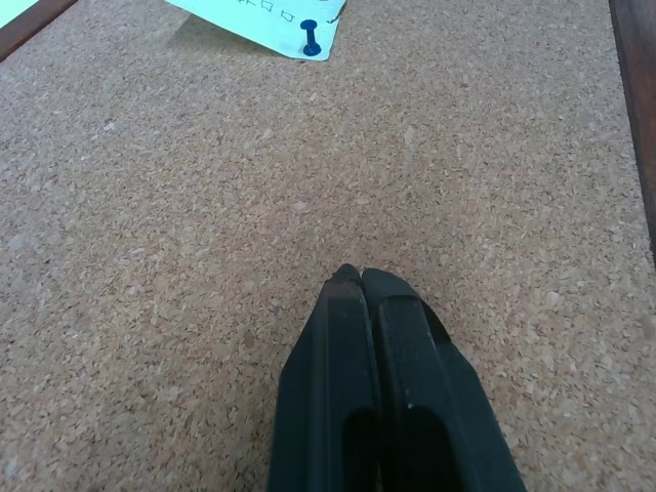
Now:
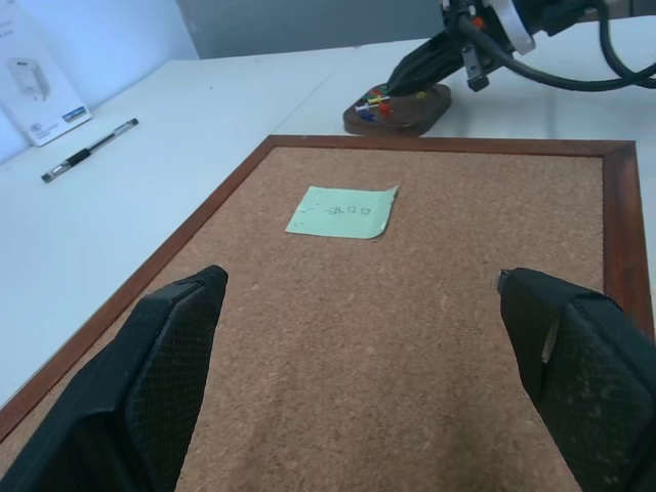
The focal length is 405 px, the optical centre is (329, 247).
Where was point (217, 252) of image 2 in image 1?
[47, 79]
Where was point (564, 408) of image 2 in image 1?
on the gripper
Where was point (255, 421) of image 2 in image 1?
[106, 328]
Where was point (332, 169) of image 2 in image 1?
out of view
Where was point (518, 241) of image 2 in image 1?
[506, 59]
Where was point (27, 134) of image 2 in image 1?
out of view
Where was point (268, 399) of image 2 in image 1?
[128, 290]
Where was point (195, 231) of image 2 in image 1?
[9, 50]
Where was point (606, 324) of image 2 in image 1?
on the gripper
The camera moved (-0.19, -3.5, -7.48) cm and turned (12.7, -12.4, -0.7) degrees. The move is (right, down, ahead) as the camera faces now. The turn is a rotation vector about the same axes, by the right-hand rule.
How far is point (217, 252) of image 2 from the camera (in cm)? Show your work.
Match in image 1: (47, 79)
Lens distortion: small
Without the rotation = (47, 79) rotated by (-12.7, 12.4, 0.7) degrees = (175, 187)
Shift in y = 187 - 252 = -65 px
Pixels from centre = 187 - 247 = -60 px
Depth = (focal length * move down - pixels from centre * move ahead) / shift = (405 * (-3.5) - (-60) * (-7.48)) / (-65) = (-1417.5 - 448.8) / (-65) = -1866.3 / (-65) = 28.7 cm
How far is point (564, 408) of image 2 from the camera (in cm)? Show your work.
Match in image 1: it moves with the camera, so can't triangulate
Depth by eye: about 7.3 cm
